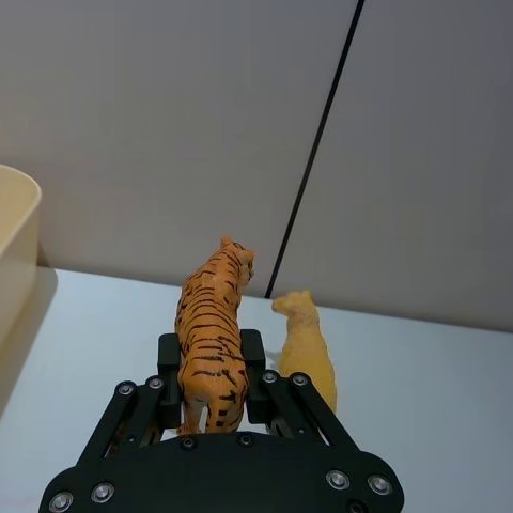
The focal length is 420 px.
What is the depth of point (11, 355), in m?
0.253
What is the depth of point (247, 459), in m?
0.111
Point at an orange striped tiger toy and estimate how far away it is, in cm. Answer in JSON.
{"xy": [213, 321], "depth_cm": 15.9}
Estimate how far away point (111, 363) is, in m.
0.263
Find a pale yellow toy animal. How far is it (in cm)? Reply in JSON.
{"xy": [307, 347], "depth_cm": 22.7}
